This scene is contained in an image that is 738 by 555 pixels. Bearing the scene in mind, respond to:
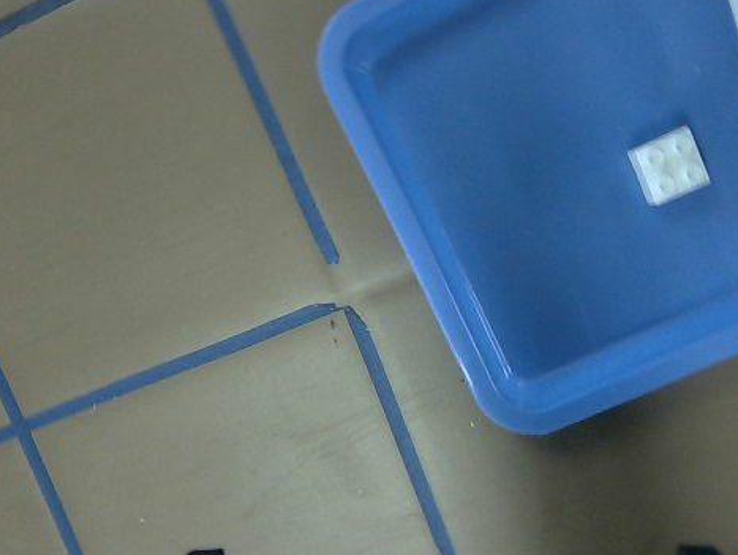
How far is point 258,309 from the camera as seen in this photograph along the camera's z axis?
0.48 metres

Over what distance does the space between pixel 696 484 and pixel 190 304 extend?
1.114 feet

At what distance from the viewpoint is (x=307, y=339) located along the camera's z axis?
0.47 metres

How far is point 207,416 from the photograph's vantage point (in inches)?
19.12

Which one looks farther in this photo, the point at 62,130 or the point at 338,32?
the point at 62,130

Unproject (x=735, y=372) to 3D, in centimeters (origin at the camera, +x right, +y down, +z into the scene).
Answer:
(22.3, 5.8, 43.4)

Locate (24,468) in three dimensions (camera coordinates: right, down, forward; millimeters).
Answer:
(-234, 130, 506)

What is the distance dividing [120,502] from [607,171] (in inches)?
15.10

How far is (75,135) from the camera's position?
0.49 metres

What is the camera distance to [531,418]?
447mm

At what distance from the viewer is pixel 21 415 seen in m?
0.50

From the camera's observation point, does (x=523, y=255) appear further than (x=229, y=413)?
No

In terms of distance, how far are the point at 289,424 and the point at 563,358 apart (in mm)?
180

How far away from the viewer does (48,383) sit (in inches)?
19.68

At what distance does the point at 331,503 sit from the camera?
0.48 metres

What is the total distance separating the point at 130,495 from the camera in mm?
496

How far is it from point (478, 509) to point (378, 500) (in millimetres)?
64

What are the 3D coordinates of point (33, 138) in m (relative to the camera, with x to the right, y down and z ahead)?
(-0.220, -0.091, 0.492)

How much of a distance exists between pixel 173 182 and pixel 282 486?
21.0 cm

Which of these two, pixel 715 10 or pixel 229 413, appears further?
pixel 229 413

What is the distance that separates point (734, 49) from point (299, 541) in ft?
1.34
